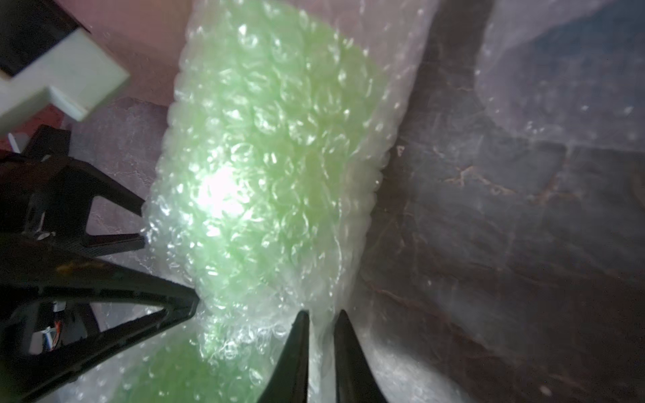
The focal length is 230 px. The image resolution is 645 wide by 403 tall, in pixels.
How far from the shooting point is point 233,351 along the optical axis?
121 millimetres

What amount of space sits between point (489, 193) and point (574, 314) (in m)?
0.052

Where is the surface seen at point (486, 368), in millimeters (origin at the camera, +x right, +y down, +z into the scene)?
(74, 70, 98)

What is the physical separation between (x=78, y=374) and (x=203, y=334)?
0.048 metres

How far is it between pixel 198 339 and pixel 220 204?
3.17 inches

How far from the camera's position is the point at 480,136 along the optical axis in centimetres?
10.9

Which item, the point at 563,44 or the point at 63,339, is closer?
the point at 563,44

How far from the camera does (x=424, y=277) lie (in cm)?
11.3

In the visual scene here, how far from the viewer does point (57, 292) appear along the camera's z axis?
0.268ft

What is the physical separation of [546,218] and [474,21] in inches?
3.73

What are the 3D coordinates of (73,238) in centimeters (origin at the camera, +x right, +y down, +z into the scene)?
(-16.7, 2.6, 15.3)

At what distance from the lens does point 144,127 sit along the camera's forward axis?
0.844 feet

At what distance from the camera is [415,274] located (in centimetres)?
11.5

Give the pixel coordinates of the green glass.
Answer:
(265, 156)

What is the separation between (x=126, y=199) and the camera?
0.536ft

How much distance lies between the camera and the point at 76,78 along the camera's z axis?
3.62 inches

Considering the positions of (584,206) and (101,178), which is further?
(101,178)
